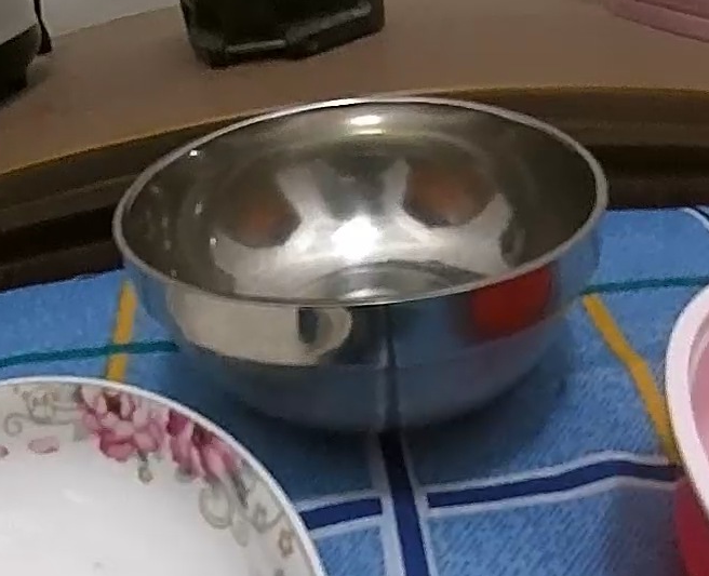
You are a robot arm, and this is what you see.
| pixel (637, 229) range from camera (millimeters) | 253 |
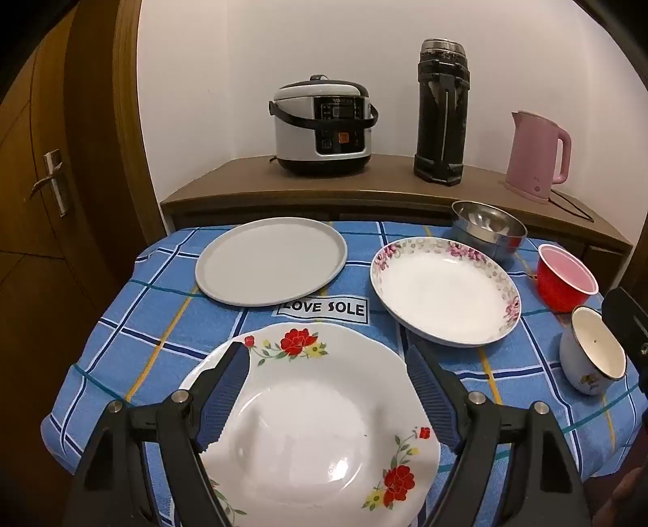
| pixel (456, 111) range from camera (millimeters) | 361 |
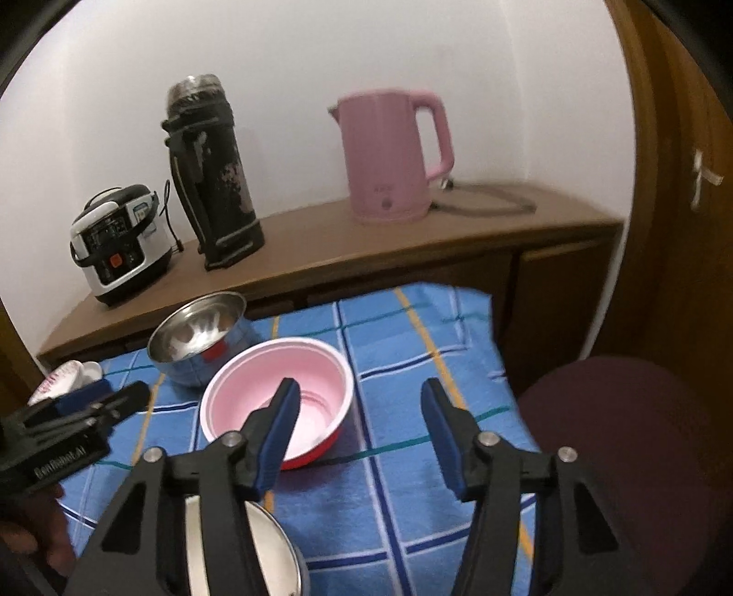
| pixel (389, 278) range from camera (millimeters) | 381 |
